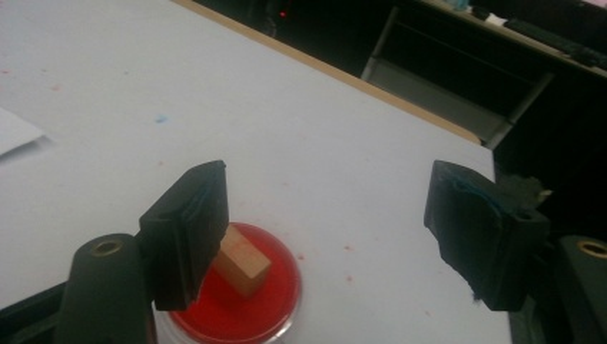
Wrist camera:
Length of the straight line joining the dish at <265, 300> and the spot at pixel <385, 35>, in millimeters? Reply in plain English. Straight-line distance, the dish at <265, 300> to the spot at pixel <385, 35>: 1556 mm.
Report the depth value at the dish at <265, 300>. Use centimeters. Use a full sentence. The distance from the camera to the dish at <265, 300> is 17.0 cm.
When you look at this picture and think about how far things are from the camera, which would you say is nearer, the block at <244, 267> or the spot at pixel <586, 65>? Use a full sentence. Of the block at <244, 267> and the spot at pixel <586, 65>, the one in front from the camera's view is the block at <244, 267>.
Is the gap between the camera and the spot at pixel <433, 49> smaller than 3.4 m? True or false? true
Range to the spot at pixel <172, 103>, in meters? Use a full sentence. The camera is separated from the spot at pixel <172, 103> by 0.307 m.
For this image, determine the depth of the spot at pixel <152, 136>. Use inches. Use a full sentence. The spot at pixel <152, 136> is at a depth of 10.4 in.
